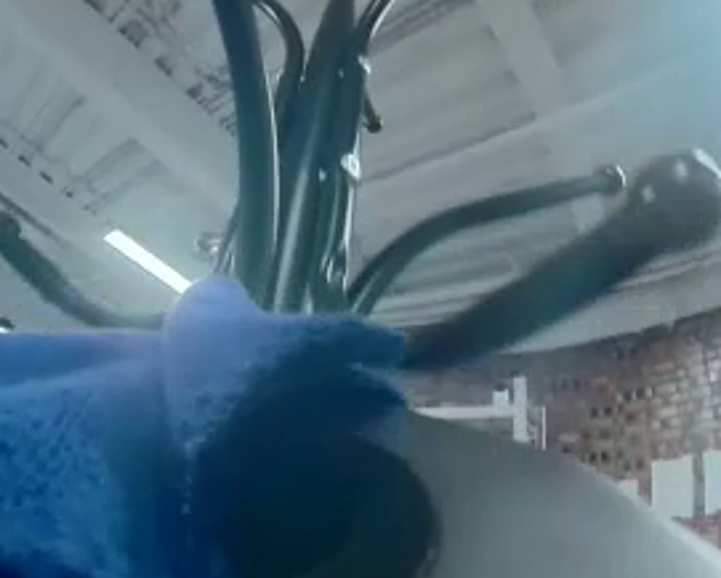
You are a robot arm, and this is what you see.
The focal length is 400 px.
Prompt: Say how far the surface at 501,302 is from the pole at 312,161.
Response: About 8.2cm, straight-line.

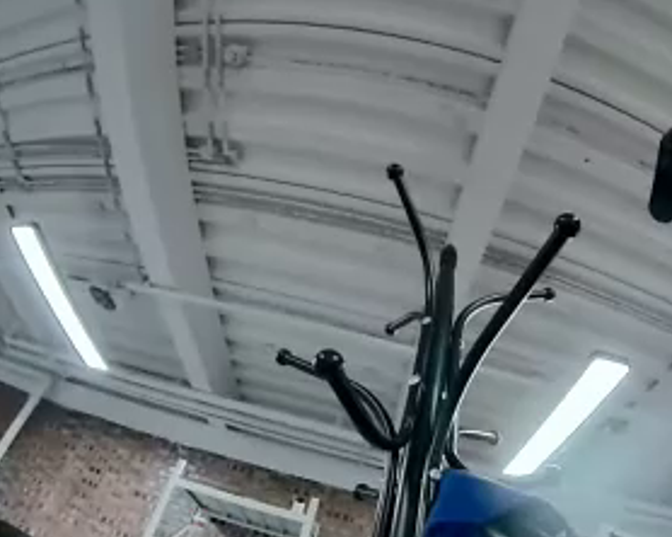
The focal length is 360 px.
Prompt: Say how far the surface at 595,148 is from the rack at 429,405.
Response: About 168.6cm, straight-line.

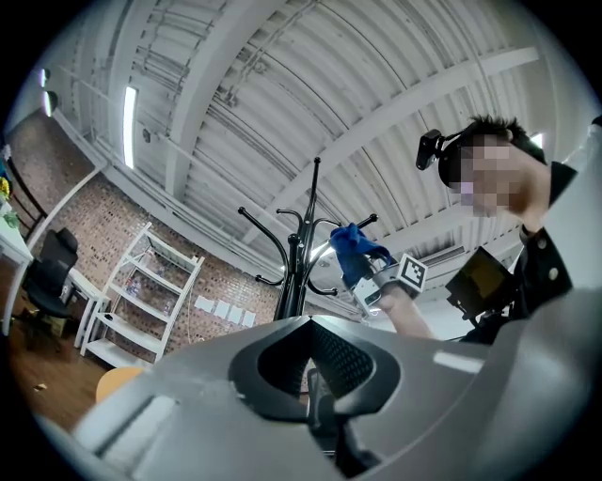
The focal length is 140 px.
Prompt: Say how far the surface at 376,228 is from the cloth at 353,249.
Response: About 218.4cm, straight-line.

